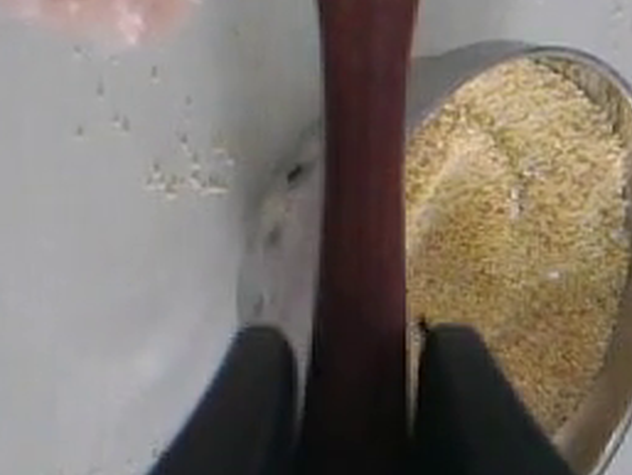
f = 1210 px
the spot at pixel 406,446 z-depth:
11 cm
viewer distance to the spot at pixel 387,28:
11 cm
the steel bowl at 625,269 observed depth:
36 cm
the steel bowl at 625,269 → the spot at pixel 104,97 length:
16 cm
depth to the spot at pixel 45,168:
29 cm
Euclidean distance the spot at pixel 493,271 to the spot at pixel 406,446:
24 cm
